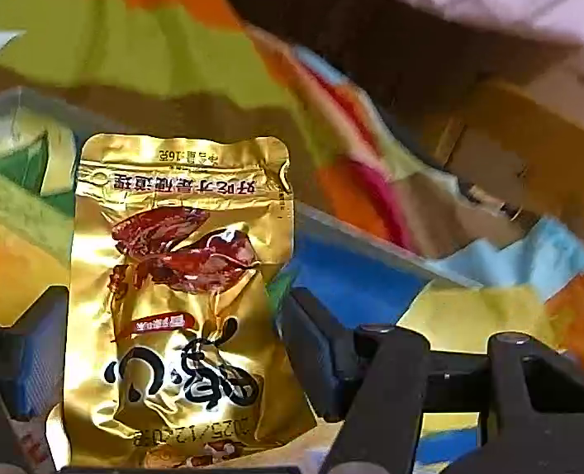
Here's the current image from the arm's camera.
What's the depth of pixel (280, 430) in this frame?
13 centimetres.
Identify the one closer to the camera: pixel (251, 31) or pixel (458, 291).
Pixel (458, 291).
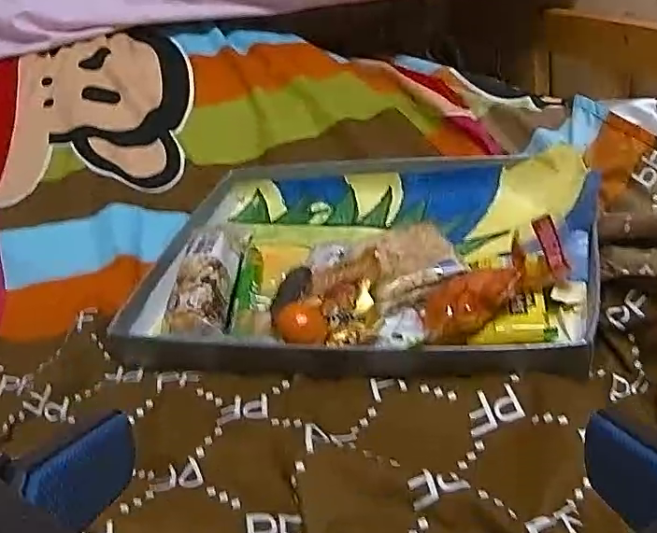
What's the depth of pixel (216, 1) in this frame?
81 centimetres.
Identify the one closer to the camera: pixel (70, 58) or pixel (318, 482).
Pixel (318, 482).
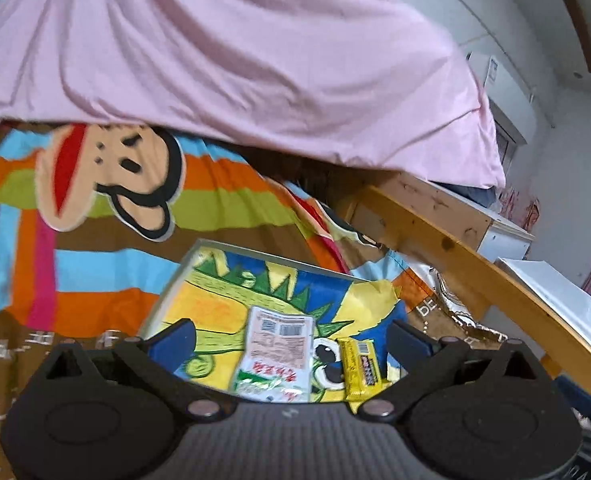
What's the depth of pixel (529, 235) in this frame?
66 centimetres.
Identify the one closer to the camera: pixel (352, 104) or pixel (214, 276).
Pixel (214, 276).
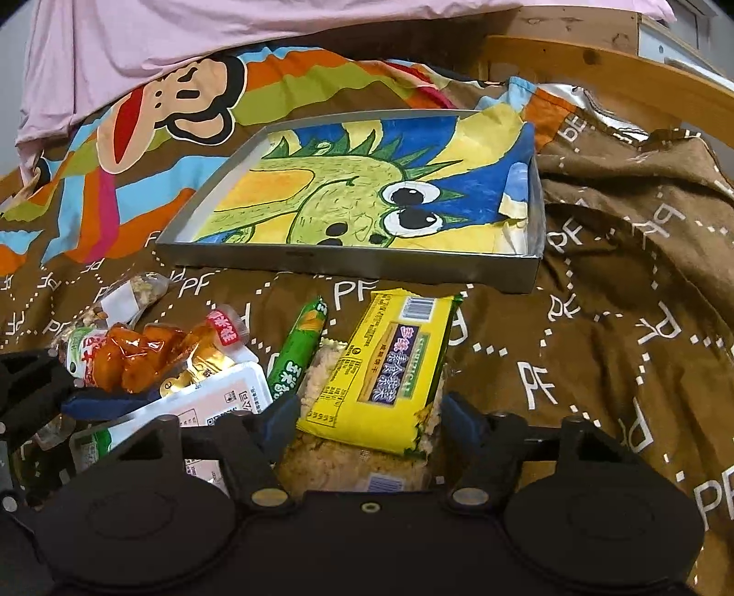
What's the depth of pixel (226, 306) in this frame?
24 centimetres.
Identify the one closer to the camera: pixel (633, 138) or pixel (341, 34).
Pixel (633, 138).
